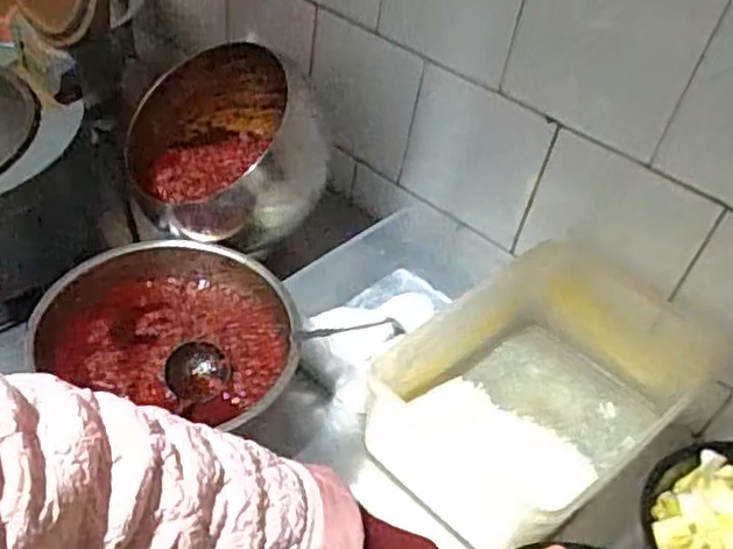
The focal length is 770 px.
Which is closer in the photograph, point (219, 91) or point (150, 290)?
point (150, 290)

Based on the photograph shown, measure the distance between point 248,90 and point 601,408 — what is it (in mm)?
496

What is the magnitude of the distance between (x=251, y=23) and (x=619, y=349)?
688 millimetres

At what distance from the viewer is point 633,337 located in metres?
0.777

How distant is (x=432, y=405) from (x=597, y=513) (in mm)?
173

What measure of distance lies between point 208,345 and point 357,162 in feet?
1.046

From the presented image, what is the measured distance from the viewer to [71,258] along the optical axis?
71.6 centimetres

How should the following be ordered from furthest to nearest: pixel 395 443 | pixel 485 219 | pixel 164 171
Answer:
pixel 485 219 → pixel 164 171 → pixel 395 443

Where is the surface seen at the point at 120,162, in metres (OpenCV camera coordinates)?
(-0.251, -0.115, 0.770)

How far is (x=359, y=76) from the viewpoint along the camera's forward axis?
2.741 feet

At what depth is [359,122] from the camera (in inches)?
34.55

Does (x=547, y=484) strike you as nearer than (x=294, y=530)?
No

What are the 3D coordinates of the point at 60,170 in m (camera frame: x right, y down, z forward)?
(-0.294, -0.101, 0.714)

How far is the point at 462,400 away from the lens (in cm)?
74.8

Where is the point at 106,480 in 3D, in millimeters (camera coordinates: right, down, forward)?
(-113, 90, 317)

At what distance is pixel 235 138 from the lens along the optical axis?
0.893 metres

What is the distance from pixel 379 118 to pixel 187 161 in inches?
8.44

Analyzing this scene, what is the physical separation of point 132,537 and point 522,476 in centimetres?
47.3

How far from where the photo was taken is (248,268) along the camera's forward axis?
75.8cm

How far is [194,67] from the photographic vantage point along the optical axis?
2.803ft

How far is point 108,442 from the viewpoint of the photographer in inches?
12.97

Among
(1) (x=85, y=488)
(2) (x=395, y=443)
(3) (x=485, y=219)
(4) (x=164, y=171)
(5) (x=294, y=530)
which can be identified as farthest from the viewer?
(3) (x=485, y=219)
